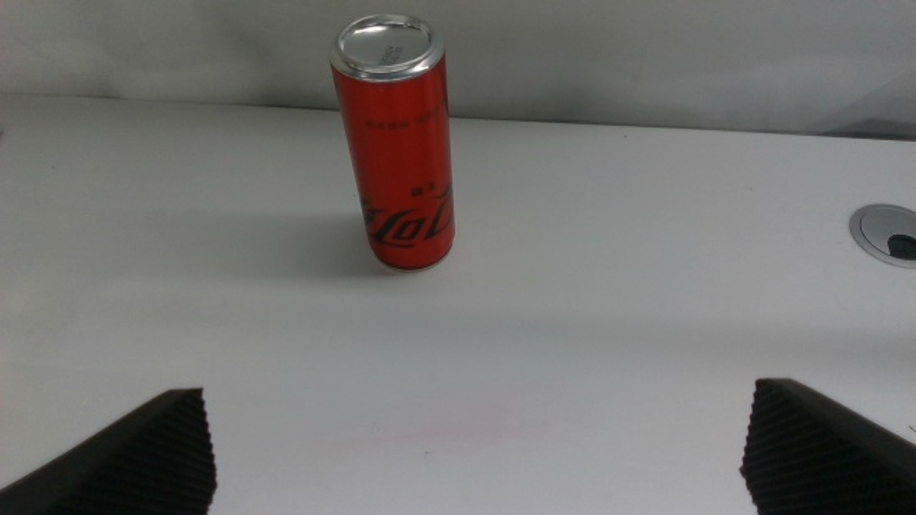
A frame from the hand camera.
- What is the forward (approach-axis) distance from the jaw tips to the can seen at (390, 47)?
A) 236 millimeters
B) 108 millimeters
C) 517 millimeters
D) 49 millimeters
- A)
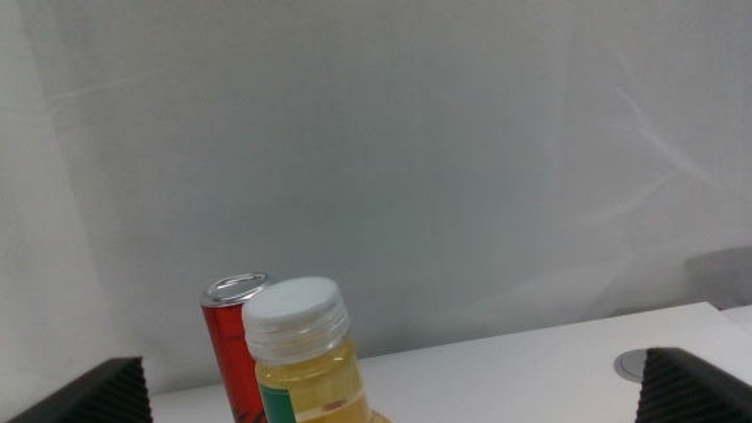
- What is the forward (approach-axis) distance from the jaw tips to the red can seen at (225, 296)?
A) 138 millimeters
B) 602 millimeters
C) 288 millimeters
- C)
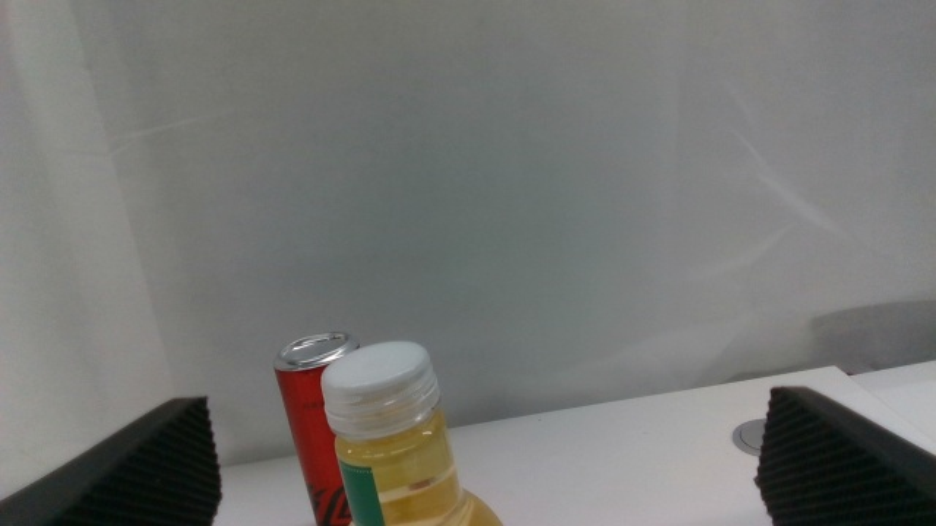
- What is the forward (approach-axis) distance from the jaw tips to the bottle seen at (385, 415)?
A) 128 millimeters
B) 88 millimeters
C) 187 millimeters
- B)
